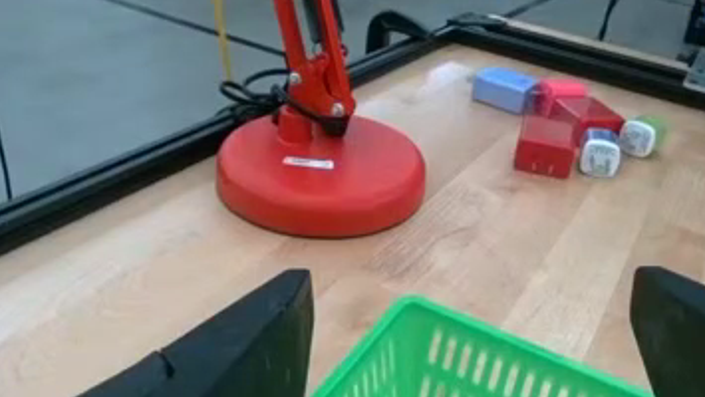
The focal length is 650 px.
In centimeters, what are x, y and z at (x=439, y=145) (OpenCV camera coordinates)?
(7.4, -4.4, 53.4)

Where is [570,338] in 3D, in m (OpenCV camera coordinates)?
(0.118, 0.076, 0.341)

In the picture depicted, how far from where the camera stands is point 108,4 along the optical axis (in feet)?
11.915

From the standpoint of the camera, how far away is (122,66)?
113.56 inches

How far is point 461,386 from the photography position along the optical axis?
0.256 m

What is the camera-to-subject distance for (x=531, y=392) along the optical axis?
0.243 meters

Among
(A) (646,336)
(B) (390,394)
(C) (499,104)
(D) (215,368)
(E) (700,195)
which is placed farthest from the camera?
(C) (499,104)

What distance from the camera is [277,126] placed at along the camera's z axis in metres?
0.467

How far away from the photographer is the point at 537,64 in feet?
2.435

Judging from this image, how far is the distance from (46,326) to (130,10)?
357.2 centimetres

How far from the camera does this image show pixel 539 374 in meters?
0.240

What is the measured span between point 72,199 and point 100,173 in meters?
0.027

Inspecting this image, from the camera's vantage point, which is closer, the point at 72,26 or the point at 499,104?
the point at 499,104

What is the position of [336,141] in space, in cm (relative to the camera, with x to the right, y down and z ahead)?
(-1.1, -4.1, 46.5)

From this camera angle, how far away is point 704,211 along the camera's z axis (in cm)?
47.1

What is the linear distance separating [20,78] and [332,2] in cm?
265.6

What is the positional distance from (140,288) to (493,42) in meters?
0.557

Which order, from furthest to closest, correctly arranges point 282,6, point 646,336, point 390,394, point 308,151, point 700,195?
point 700,195 → point 308,151 → point 282,6 → point 390,394 → point 646,336

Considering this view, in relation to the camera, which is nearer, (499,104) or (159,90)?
(499,104)

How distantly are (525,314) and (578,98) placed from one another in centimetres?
27.9

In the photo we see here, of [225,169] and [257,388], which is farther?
[225,169]

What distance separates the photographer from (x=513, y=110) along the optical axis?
60.8cm

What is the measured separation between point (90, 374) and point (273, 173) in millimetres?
167
